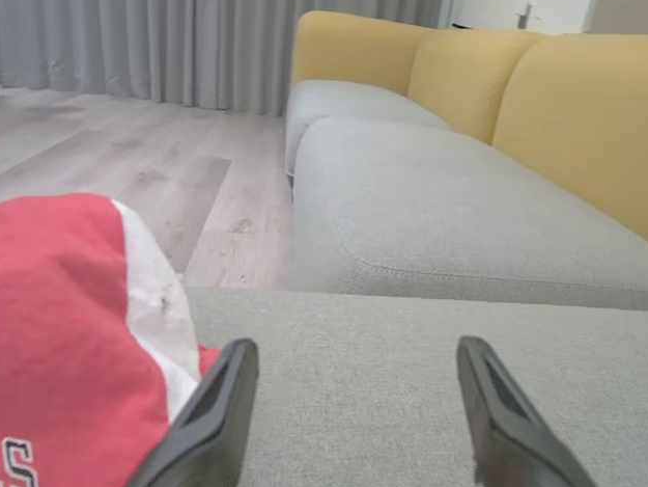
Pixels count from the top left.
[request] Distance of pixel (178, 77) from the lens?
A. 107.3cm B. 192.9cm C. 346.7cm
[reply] C.
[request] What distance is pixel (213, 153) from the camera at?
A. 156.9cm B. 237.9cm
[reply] B.
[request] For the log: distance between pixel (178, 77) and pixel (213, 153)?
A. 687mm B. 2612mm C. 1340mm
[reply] C.
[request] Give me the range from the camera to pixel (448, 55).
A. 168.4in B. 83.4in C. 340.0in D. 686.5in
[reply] B.
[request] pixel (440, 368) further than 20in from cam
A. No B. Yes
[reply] A.
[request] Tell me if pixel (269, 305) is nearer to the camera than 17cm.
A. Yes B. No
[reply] B.
